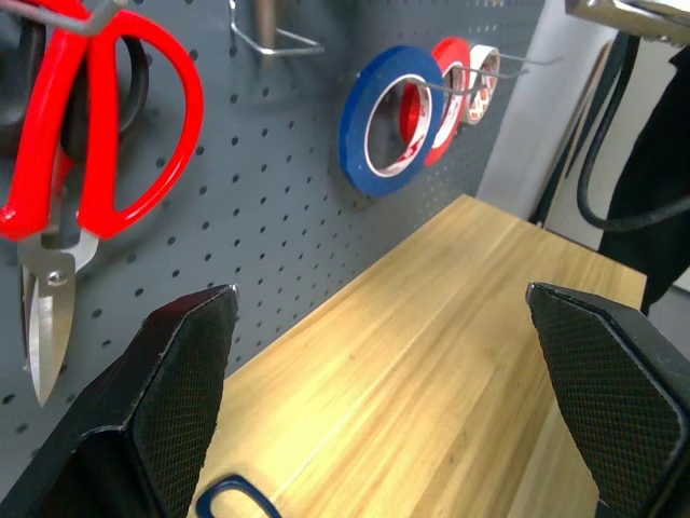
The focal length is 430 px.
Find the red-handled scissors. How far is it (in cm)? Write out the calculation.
Pixel: (25, 216)
Edges: (27, 114), (188, 158)
Size in pixels = √((188 − 27)² + (158 − 114)²) = 167 px
Real size ≈ 5.7 cm
Depth = focal length × real size / size in pixels = 430 × 5.7 / 167 = 14.7 cm
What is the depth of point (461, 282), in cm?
49.1
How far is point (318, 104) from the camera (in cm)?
28.7
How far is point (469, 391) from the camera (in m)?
0.375
